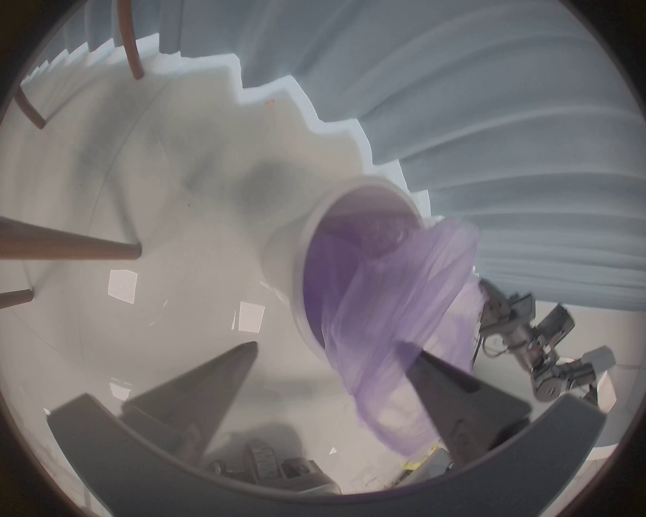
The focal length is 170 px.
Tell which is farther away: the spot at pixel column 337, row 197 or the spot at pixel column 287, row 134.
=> The spot at pixel column 287, row 134 is the farther one.
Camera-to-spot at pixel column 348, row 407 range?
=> 52.1 cm or so.
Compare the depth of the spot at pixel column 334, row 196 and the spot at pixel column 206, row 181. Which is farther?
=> Looks like the spot at pixel column 206, row 181.
